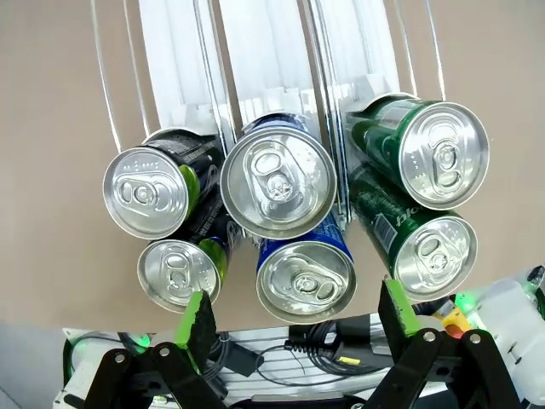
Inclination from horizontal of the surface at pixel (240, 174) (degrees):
6 deg
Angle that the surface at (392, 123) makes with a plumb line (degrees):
2 deg
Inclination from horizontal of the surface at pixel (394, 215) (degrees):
87 deg
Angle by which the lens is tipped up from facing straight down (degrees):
20 deg
